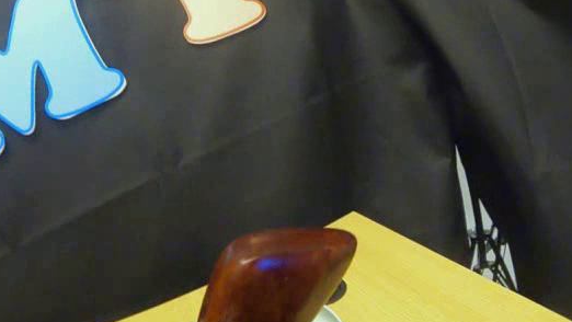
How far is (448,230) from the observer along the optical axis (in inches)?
28.76

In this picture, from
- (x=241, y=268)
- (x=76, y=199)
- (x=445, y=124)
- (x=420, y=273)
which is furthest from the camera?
(x=445, y=124)

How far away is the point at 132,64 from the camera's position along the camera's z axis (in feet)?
1.760

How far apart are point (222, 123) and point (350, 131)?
0.243 m

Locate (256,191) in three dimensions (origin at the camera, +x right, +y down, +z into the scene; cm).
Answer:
(-5.0, 5.9, 61.4)

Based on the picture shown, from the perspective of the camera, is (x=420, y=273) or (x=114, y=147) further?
(x=114, y=147)

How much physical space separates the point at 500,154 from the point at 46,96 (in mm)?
837

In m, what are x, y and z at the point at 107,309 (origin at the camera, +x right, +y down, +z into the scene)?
(-0.310, 0.302, 0.522)

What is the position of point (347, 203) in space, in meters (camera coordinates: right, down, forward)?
(0.123, 0.091, 0.682)

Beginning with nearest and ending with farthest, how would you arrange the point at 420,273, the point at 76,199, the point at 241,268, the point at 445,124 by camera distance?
1. the point at 241,268
2. the point at 420,273
3. the point at 76,199
4. the point at 445,124

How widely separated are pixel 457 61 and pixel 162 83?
0.549 metres

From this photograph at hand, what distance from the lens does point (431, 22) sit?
61.1cm

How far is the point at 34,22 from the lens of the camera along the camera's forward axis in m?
0.459

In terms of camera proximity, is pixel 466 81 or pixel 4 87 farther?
pixel 466 81

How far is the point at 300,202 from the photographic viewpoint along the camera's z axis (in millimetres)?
644

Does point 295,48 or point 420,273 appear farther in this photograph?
point 295,48

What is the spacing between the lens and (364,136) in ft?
2.206

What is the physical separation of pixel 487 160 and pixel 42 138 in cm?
83.5

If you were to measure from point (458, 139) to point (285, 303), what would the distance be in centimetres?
76.0

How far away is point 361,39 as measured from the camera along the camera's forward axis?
2.155 feet

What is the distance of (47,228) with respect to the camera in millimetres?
480

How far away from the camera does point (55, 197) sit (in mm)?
486

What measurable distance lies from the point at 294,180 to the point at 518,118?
466 mm
